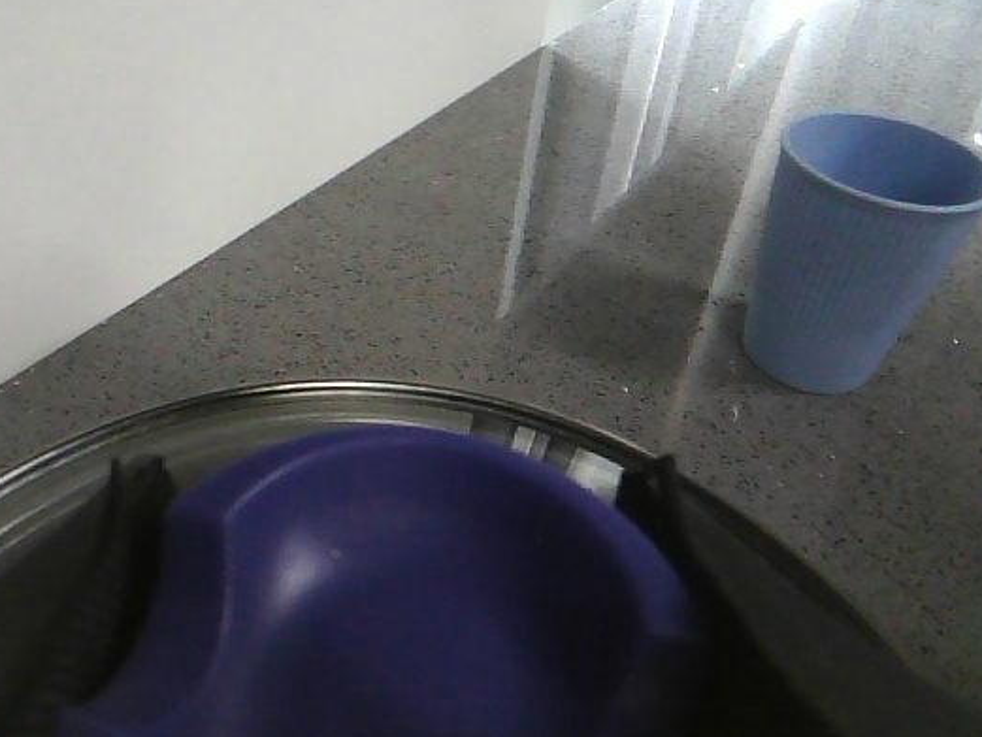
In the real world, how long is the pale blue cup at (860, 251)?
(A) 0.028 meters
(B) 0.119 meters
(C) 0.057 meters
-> B
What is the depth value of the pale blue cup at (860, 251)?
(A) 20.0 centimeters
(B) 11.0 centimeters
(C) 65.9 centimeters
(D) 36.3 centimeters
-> D
